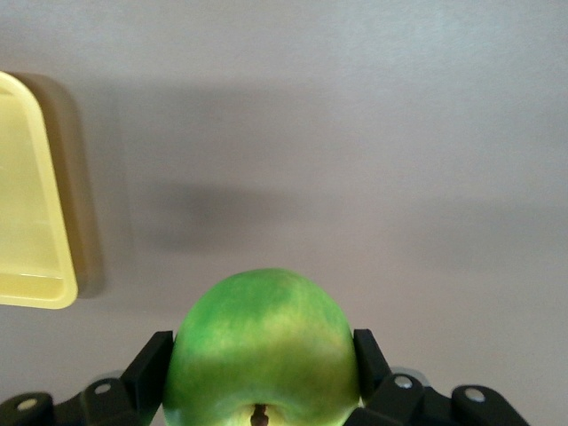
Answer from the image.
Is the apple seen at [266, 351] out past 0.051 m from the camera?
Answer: yes
